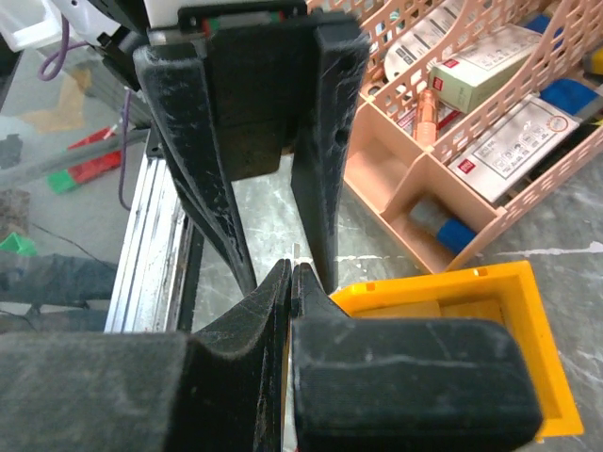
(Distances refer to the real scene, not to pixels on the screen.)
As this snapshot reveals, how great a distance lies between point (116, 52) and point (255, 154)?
0.38m

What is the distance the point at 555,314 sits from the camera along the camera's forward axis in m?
0.33

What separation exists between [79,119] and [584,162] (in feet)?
2.45

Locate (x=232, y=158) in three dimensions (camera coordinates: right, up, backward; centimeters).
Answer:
(-3.9, 3.3, -18.7)

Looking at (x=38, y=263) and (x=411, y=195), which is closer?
(x=411, y=195)

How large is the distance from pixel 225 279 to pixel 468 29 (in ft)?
1.22

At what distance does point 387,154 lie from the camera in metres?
0.40

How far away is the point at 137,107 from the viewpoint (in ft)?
1.91

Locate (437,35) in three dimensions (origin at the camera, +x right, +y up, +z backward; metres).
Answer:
(0.152, 0.221, -0.431)

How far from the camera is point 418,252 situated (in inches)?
15.04

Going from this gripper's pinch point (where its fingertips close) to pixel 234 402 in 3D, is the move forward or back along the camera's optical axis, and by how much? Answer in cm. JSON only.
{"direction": "back", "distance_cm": 10.1}

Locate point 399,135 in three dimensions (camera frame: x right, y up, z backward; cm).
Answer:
(8.5, 8.2, -34.5)

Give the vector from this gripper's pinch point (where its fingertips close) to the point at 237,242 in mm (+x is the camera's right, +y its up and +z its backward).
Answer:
(-30, 8, -23)

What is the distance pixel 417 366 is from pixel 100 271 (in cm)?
62.4

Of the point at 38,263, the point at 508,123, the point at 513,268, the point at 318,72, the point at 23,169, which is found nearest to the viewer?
the point at 318,72

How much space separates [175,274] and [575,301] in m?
0.42

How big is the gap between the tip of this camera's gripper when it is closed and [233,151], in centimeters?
7.1

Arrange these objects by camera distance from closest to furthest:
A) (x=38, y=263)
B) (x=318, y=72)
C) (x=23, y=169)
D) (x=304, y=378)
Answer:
(x=304, y=378) < (x=318, y=72) < (x=38, y=263) < (x=23, y=169)

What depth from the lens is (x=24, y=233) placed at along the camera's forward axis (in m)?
0.61

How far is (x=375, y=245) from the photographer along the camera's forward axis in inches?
15.75

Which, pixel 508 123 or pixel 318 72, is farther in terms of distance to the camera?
pixel 508 123

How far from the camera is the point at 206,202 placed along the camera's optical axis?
0.16 m

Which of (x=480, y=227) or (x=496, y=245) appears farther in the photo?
(x=496, y=245)

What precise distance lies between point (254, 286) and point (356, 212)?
0.25 m

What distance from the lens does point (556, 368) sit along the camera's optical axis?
255 millimetres

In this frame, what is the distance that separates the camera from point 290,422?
6.7cm

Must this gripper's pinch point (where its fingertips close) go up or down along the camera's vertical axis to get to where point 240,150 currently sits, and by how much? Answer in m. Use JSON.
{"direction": "up", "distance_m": 0.053}
